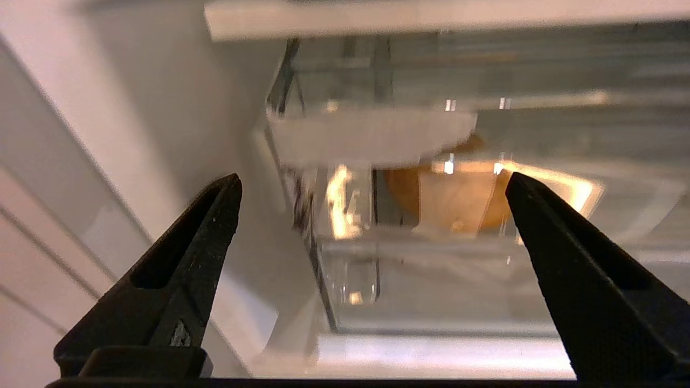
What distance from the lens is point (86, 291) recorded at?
0.196m

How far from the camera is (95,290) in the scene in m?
0.196
